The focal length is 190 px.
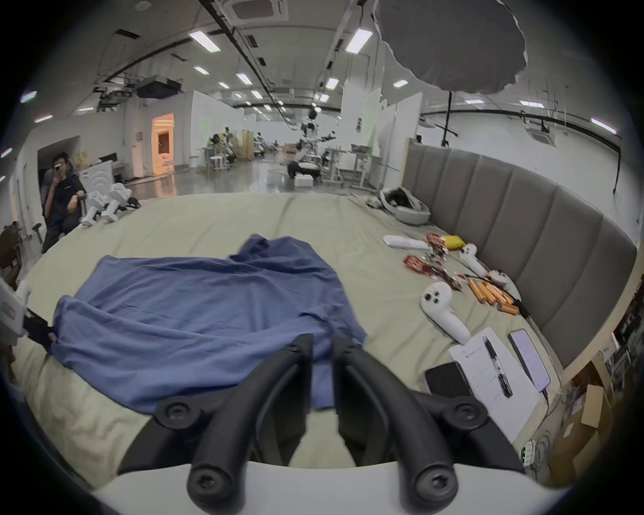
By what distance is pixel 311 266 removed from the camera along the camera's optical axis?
0.383 metres

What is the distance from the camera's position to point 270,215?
2.062 ft

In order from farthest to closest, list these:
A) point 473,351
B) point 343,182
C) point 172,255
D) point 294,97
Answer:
point 294,97, point 343,182, point 172,255, point 473,351

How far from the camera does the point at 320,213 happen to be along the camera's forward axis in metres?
0.691

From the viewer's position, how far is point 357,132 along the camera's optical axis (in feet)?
15.752

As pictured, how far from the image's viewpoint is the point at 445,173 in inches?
24.49

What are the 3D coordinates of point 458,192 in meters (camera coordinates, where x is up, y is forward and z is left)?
(0.248, 0.572, -0.514)

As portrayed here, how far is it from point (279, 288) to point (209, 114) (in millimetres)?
7804

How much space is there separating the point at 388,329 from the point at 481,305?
0.270 metres

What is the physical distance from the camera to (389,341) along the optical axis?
0.855 ft

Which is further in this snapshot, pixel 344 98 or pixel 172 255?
pixel 344 98

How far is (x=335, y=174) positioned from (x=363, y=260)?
4.130 m

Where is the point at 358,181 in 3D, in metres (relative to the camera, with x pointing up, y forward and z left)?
(1.828, 4.257, -0.871)

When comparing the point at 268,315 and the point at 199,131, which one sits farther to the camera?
the point at 199,131

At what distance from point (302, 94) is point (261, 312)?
25.587ft

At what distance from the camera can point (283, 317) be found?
28.3 cm

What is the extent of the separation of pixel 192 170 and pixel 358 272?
671.4cm

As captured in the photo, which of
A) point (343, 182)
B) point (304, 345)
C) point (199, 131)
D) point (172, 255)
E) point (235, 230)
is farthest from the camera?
point (199, 131)

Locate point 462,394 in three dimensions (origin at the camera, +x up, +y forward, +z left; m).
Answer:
(-0.189, 0.171, -0.195)

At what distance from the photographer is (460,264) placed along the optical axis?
18.84 inches

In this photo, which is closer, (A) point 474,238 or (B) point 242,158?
(A) point 474,238

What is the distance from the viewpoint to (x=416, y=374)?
0.699ft

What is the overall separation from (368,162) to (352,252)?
13.282ft
